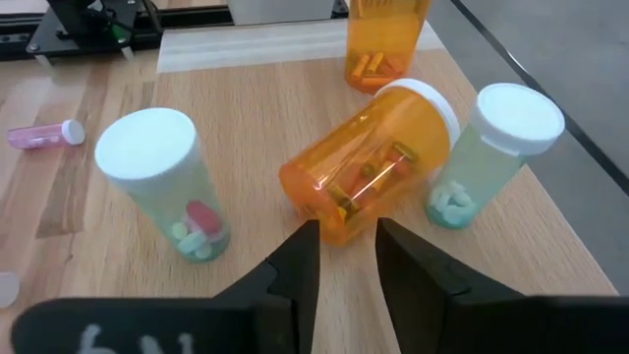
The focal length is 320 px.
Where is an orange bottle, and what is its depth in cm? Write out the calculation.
Location: (346, 177)
Opposite edges: (301, 214), (446, 102)
Size in the image = √((446 - 301)² + (214 - 102)²) = 183 px
True size ≈ 7.6 cm
Depth = focal length · true size / size in the image = 320 · 7.6 / 183 = 13.3 cm
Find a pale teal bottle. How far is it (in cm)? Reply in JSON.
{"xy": [514, 128], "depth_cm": 9.3}
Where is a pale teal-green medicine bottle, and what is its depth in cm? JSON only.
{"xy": [147, 153], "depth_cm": 8.3}
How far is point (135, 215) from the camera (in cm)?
14.1
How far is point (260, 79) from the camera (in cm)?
19.7
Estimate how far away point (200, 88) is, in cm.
18.9
